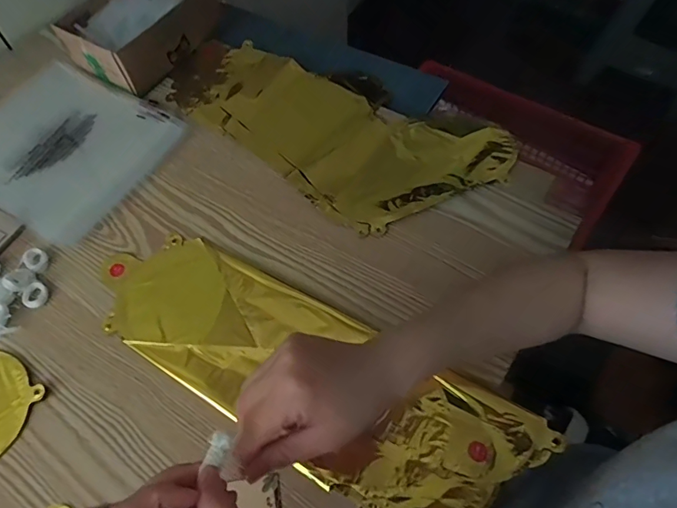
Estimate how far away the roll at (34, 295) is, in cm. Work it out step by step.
Endpoints: (21, 295), (49, 295)
Real size ≈ 2.9 cm
Size in pixels = 49 - 21 = 28 px
Focal length ≈ 460 px
Depth = focal length × real size / size in pixels = 460 × 2.9 / 28 = 47.6 cm
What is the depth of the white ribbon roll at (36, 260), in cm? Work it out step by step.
Endpoints: (23, 252), (47, 267)
Real size ≈ 2.9 cm
Size in pixels = √((47 - 23)² + (267 - 252)²) = 28 px
Depth = focal length × real size / size in pixels = 460 × 2.9 / 28 = 47.6 cm
